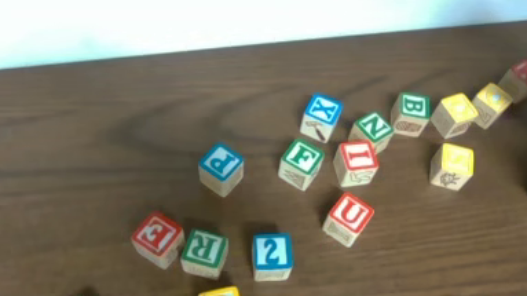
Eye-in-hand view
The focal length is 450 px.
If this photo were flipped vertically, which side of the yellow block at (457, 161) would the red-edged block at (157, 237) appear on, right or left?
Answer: Left.
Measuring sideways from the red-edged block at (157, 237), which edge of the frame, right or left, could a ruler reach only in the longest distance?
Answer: Right.
